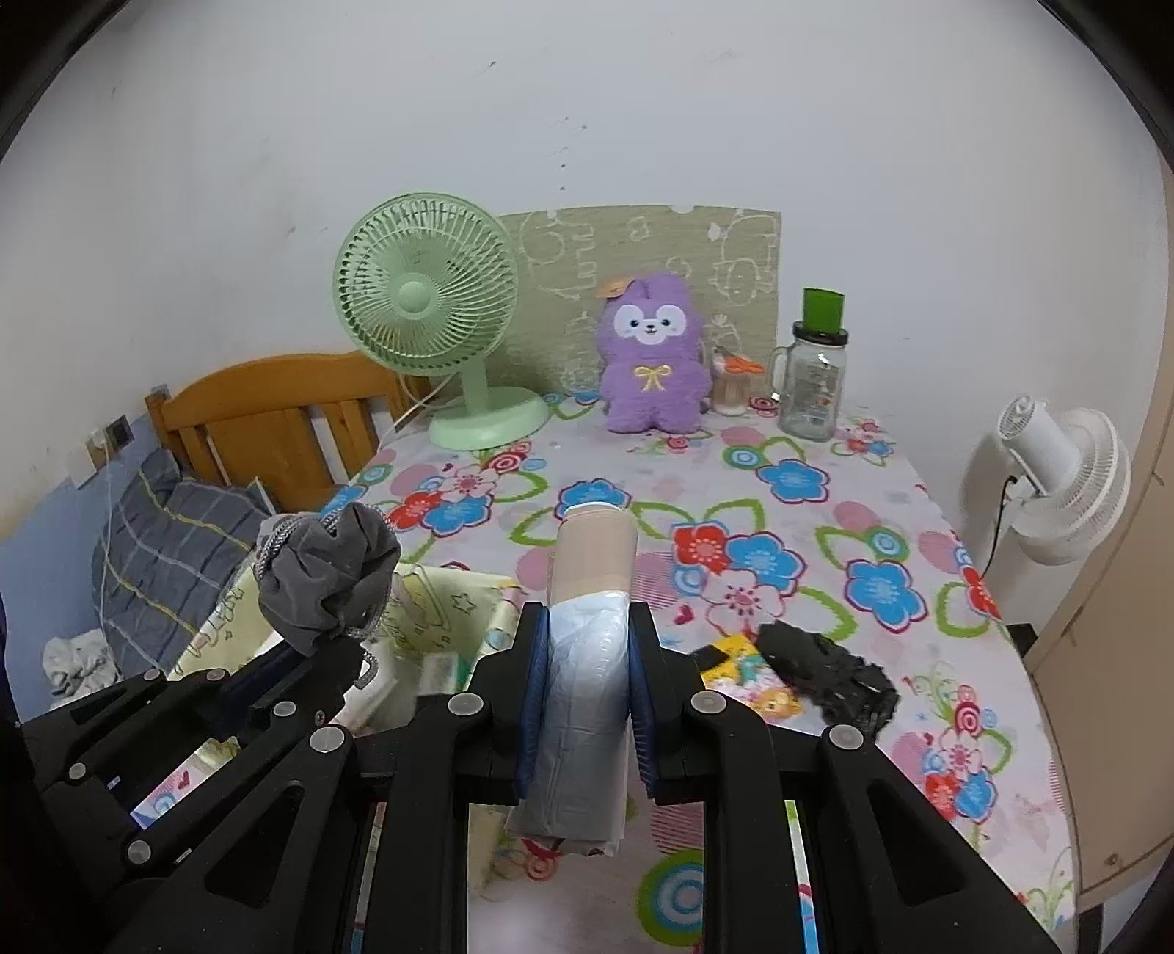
If you tore the picture into two strips with a vertical tear separating the plush toy at (654, 382) from the fan at (425, 276), which strip would the fan at (425, 276) be on, the right or left strip?
left
If a card slides sideways across the lens and the fan at (425, 276) is still visible after the plush toy at (654, 382) is hidden, which side did the card come from, left or right?
right
